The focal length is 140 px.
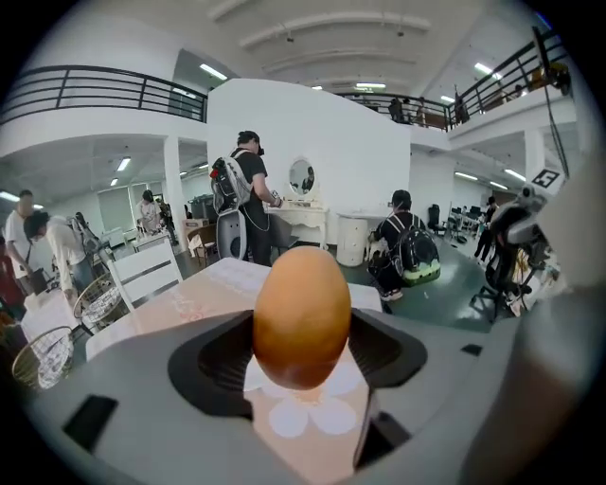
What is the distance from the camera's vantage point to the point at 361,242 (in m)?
1.833

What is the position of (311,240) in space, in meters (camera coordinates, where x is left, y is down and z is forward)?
(-0.160, -0.020, 2.605)

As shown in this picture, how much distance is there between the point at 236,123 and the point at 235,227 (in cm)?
267.4

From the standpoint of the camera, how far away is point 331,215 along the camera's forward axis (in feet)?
7.900

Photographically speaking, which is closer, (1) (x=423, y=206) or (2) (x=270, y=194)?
(2) (x=270, y=194)

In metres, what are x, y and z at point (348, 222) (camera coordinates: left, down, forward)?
(-0.590, -0.248, 1.787)

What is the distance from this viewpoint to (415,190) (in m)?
3.759

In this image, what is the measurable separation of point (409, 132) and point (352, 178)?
1237 millimetres

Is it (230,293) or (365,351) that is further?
(230,293)

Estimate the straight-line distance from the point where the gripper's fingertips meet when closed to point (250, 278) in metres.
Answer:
0.469

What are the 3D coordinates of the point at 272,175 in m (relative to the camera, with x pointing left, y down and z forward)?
(0.572, -1.210, 2.464)

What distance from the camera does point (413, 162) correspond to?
3474 mm

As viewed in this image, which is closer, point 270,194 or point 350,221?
point 270,194

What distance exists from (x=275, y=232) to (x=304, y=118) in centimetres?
203.3

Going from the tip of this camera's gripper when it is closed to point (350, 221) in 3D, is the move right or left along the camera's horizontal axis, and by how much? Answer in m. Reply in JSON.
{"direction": "right", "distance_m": 0.602}

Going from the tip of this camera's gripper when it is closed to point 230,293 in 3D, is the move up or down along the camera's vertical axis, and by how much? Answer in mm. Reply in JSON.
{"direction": "down", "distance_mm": 121}

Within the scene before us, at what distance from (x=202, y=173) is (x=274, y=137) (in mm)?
5246

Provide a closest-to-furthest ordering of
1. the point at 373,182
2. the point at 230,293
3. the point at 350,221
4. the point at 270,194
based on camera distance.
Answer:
1. the point at 230,293
2. the point at 270,194
3. the point at 350,221
4. the point at 373,182

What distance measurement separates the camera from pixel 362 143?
1.892 metres

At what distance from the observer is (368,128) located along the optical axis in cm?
177.3

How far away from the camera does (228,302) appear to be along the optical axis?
390 mm

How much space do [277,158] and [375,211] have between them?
74.83 inches

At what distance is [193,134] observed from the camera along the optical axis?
7.235 ft

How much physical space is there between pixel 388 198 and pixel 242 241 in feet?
7.252

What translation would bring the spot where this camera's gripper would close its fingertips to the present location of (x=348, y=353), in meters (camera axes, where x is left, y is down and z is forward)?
(-0.087, 0.182, 0.135)

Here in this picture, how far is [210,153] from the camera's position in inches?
104.29

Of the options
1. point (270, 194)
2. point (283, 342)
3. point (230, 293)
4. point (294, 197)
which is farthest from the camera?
point (294, 197)
